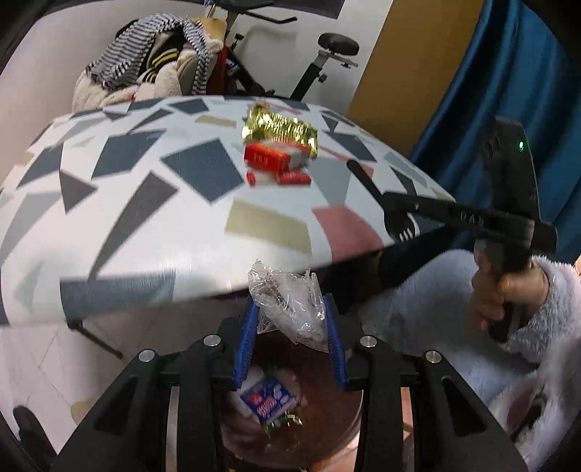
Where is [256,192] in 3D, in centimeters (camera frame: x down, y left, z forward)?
(-5.7, 3.7, 25.6)

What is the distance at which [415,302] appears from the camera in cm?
31.5

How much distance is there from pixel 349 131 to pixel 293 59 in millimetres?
954

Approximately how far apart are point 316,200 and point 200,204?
0.139 meters

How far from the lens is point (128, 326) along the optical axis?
51.1 cm

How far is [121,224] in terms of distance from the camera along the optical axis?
0.175 m

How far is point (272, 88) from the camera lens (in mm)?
1192

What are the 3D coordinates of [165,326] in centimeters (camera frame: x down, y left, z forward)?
(25.2, 36.8, 55.8)

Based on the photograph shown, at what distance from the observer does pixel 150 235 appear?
0.586 ft

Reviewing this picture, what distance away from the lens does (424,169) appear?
69.6 cm

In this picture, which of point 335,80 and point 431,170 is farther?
point 335,80

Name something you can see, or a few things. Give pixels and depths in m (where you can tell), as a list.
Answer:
- crumpled clear plastic wrapper (290,305)
- thin black fork (381,198): 0.205 m
- round reddish-brown bin (341,410)
- fluffy pale blue sleeve (553,312)
- exercise bike (326,54): 0.786 m

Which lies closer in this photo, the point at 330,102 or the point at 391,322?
the point at 391,322

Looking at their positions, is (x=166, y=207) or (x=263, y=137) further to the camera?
(x=263, y=137)

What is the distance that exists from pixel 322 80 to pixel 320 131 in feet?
2.263

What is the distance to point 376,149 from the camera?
1.648 ft

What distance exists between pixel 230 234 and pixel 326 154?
264 mm

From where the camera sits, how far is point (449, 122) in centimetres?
53.6
